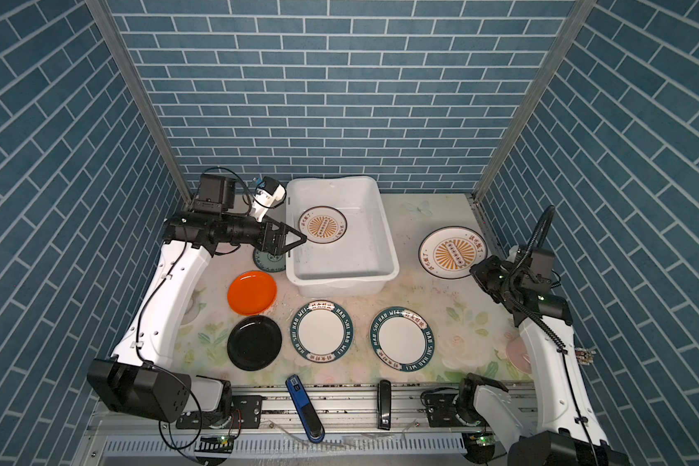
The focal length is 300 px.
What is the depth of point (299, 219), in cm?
113.0
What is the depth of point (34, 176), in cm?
59.1
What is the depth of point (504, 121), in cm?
103.4
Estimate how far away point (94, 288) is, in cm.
75.3
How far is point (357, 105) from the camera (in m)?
0.97
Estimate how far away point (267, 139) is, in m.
1.06
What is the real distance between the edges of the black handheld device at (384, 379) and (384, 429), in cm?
10.3
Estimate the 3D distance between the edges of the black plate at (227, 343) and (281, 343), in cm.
15.1
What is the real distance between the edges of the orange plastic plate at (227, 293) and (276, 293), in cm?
15.7
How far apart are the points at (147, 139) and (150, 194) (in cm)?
18.0
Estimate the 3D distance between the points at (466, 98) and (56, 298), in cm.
120.3
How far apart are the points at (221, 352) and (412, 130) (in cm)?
92.7
